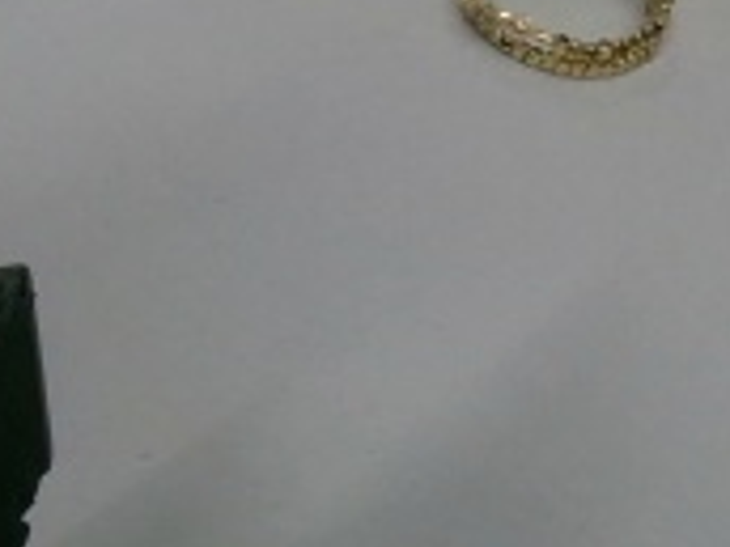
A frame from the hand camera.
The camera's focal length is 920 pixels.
Prompt: hey which is further back, the spot at pixel column 57, row 532 or the spot at pixel column 10, row 231
Response: The spot at pixel column 10, row 231

Prompt: Quick one: the spot at pixel column 617, row 328 or the spot at pixel column 358, row 78, which is farther out from the camera?
Response: The spot at pixel column 358, row 78

Prompt: depth from camera for the spot at pixel column 341, row 150
[centimeters]
Response: About 16.5 cm

Prompt: What distance is there between the spot at pixel column 358, row 78 and the spot at pixel column 10, row 231? [centimeters]
Response: About 6.9 cm

Prompt: What depth would a depth sensor at the camera report for the spot at pixel column 180, row 222? [centimeters]
Response: About 15.3 cm

Prompt: Roughly how far is the spot at pixel column 617, row 328 from the spot at pixel column 333, row 133 in the actual scene? [centimeters]
Response: About 6.1 cm

Prompt: Compute the depth of the spot at pixel column 333, row 133 in camera coordinates. [centimeters]
Response: About 16.7 cm

